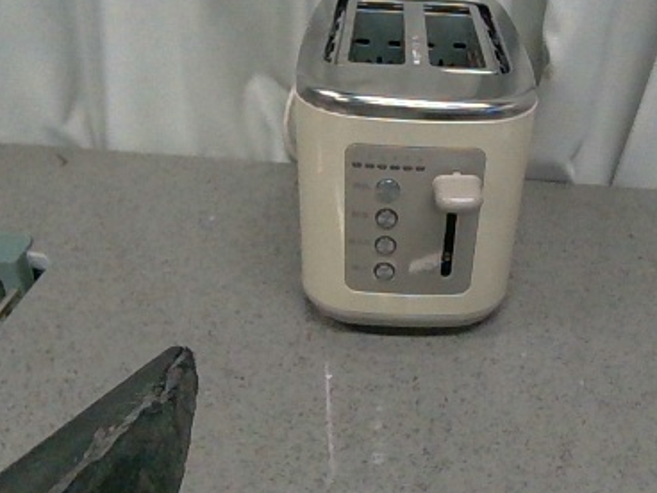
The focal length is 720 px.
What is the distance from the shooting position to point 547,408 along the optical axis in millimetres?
451

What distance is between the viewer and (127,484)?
0.083m

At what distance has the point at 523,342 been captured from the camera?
1.653 ft

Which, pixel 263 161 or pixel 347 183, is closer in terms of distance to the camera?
pixel 347 183

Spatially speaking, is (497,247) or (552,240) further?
(552,240)

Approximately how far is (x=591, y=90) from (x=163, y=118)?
1.393 ft

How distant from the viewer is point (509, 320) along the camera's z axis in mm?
526

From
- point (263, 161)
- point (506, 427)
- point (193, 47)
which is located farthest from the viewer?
point (263, 161)

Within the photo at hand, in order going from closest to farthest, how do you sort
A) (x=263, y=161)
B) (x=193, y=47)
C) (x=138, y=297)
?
(x=138, y=297) < (x=193, y=47) < (x=263, y=161)

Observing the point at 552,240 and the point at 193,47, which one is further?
the point at 193,47

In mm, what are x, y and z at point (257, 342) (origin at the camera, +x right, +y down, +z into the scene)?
(-48, 67, 512)

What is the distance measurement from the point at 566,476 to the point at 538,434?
3.3cm

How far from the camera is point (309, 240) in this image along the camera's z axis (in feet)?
1.590

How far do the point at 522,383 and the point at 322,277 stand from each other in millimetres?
153

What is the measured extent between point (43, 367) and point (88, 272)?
10.9 cm

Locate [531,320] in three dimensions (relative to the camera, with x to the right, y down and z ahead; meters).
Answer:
(0.153, 0.056, 0.525)

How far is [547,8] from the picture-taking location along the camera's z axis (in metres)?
0.601

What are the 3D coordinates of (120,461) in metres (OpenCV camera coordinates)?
(-0.022, 0.023, 0.081)

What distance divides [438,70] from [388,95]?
0.157 ft

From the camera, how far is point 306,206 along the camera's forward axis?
0.474 meters

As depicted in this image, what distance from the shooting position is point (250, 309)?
1.781 ft

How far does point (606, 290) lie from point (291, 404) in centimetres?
27.1

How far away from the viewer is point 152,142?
0.767m
